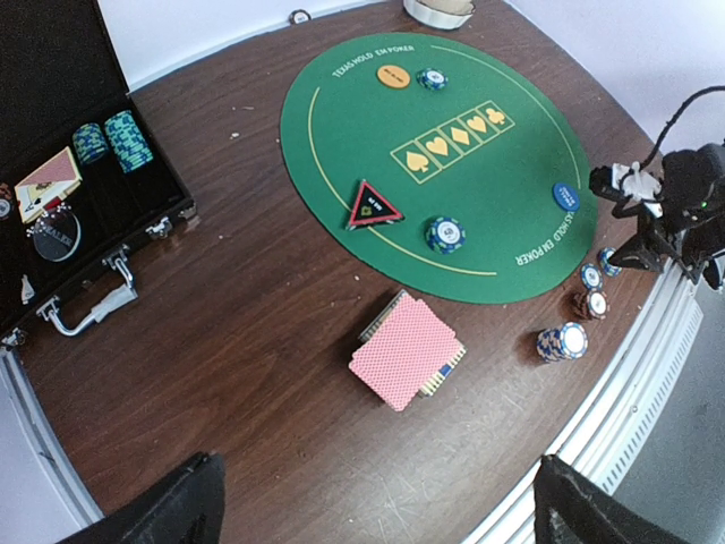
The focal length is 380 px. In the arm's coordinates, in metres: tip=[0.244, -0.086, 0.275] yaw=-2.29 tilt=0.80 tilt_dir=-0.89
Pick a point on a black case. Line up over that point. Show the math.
Black case: at (125, 202)
Spot straight below the gripper: (325, 438)
Error right in the picture ≈ -0.240 m
Error up in the picture ≈ 0.226 m
Picture right, in the arm's axes = (cos(yaw), sin(yaw)) = (cos(-2.29), sin(-2.29)) = (-0.659, -0.752)
Picture up, in the arm's axes = (-sin(yaw), cos(yaw)) = (0.752, -0.659)
Move = error right · picture right + error up · picture up = -0.240 · (-0.659, -0.752) + 0.226 · (0.752, -0.659) = (0.328, 0.032) m
Goal = tip + move = (0.244, -0.086) + (0.328, 0.032) = (0.572, -0.054) m
Length of the move = √(0.328² + 0.032²) = 0.330 m
Lined up already (within 0.02 m)? 0.330 ≥ 0.02, so no
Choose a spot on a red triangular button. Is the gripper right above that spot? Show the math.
Red triangular button: at (373, 205)
Spot straight below the gripper: (325, 438)
Error right in the picture ≈ 0.043 m
Error up in the picture ≈ 0.246 m
Picture right, in the arm's axes = (cos(yaw), sin(yaw)) = (cos(-2.29), sin(-2.29)) = (-0.659, -0.752)
Picture up, in the arm's axes = (-sin(yaw), cos(yaw)) = (0.752, -0.659)
Move = error right · picture right + error up · picture up = 0.043 · (-0.659, -0.752) + 0.246 · (0.752, -0.659) = (0.157, -0.194) m
Goal = tip + move = (0.244, -0.086) + (0.157, -0.194) = (0.401, -0.280) m
Length of the move = √(0.157² + (-0.194)²) = 0.250 m
Lined up (within 0.02 m)? 0.250 ≥ 0.02, so no
